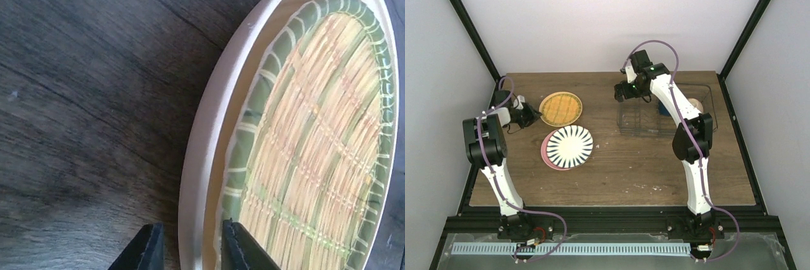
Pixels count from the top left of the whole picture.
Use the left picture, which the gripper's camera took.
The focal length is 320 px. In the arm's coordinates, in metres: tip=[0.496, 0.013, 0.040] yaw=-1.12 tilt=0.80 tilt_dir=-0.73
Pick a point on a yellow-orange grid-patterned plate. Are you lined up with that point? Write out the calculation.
Yellow-orange grid-patterned plate: at (318, 147)
Going straight down, the gripper lands at: (192, 242)
Offset right in the image ≈ 0.109 m
Offset up in the image ≈ 0.008 m
Image right, in the arm's axes = (cos(yaw), sin(yaw)) = (cos(-1.12), sin(-1.12)) = (0.436, -0.900)
Image up, in the arm's axes = (-sin(yaw), cos(yaw)) = (0.900, 0.436)
Move = offset right × image right + offset up × image up = 0.109 × (0.436, -0.900) + 0.008 × (0.900, 0.436) = (0.055, -0.095) m
New position = tip + move = (0.496, 0.013) + (0.055, -0.095) = (0.551, -0.082) m
Length of the move = √(0.055² + (-0.095)²) = 0.110 m
Lined up (within 0.02 m)? 0.110 ≥ 0.02, so no
